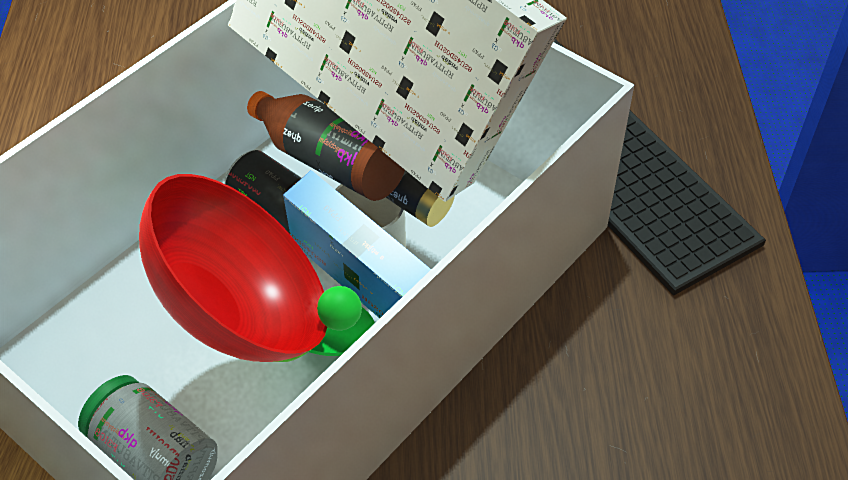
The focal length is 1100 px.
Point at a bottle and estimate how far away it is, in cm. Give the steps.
Pixel: (326, 143)
Edges: (309, 166), (338, 115)
Apparent size = sqrt((338 - 309)^2 + (166 - 115)^2) = 59 px
Physical size: about 6.0 cm
Depth = focal length * physical size / apparent size = 1100 * 6.0 / 59 = 111.9 cm
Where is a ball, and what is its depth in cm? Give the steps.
Pixel: (339, 308)
Edges: (330, 289), (348, 327)
Apparent size = sqrt((348 - 330)^2 + (327 - 289)^2) = 42 px
Physical size: about 3.7 cm
Depth = focal length * physical size / apparent size = 1100 * 3.7 / 42 = 96.9 cm
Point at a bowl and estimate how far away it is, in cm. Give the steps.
Pixel: (229, 271)
Edges: (150, 194), (306, 350)
Apparent size = sqrt((306 - 150)^2 + (350 - 194)^2) = 221 px
Physical size: about 19.1 cm
Depth = focal length * physical size / apparent size = 1100 * 19.1 / 221 = 95.1 cm
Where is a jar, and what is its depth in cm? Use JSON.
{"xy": [146, 433], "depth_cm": 100.2}
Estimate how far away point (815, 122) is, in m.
1.976
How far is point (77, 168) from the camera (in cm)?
110.5
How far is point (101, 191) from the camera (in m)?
1.151
